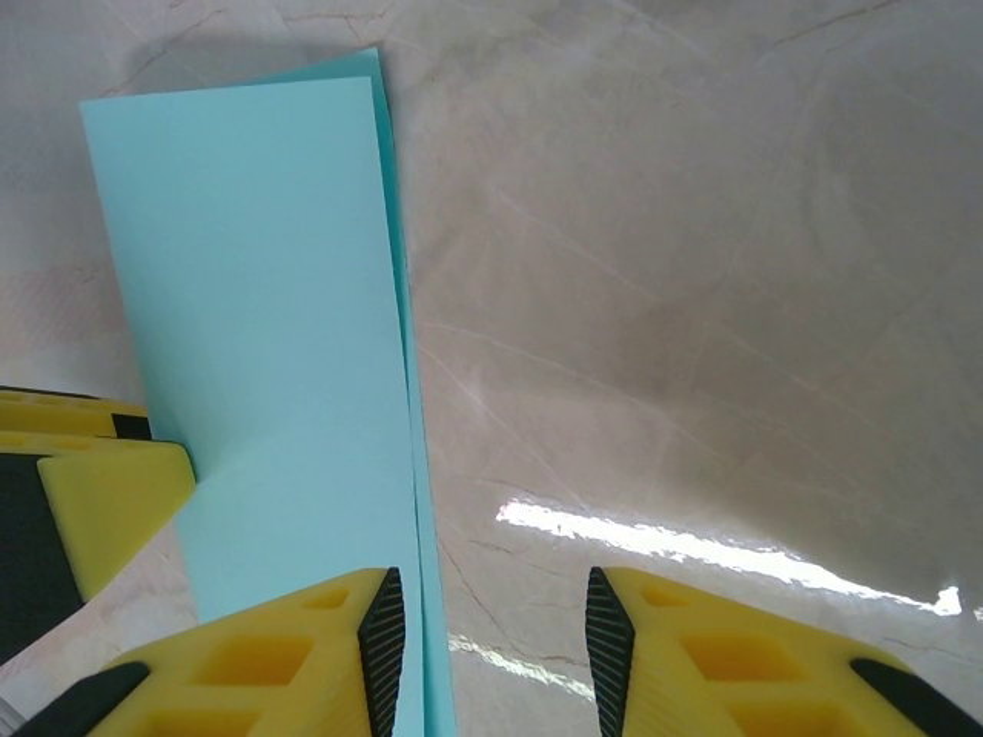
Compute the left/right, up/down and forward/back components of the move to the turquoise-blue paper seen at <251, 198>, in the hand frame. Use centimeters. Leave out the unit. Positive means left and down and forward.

5.5, -4.7, 7.2

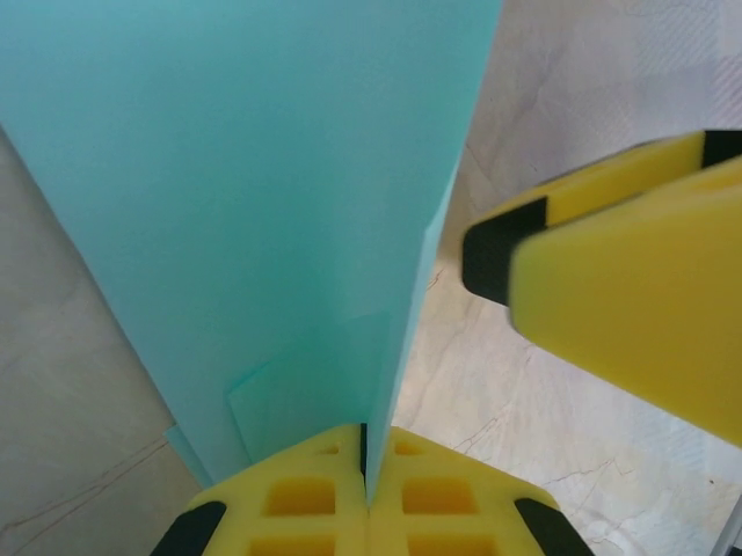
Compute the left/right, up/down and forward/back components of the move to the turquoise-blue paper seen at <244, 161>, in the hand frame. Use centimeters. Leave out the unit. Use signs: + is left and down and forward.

2.3, -5.5, 1.7

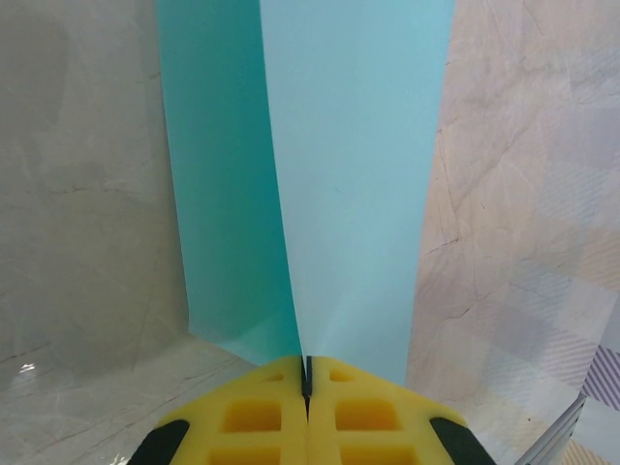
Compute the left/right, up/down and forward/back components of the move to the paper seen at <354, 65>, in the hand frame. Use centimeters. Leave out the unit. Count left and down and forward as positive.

-1.3, -6.8, 4.9

